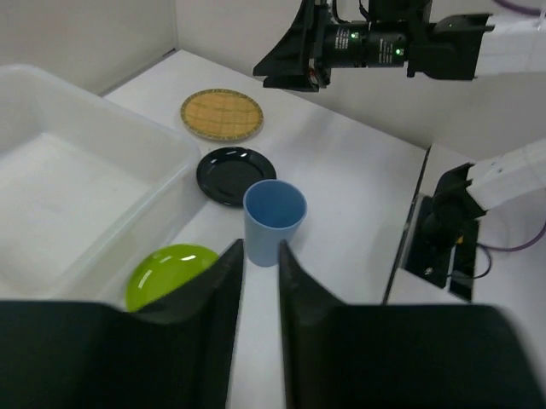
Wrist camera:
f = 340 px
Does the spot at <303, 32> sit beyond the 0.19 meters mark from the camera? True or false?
True.
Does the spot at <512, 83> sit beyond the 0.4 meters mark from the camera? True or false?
True.
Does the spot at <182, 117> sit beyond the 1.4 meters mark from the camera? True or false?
False.
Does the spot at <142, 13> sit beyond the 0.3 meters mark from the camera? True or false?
True.
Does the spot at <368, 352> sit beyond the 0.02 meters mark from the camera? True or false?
True.
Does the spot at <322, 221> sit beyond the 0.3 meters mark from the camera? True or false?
True.
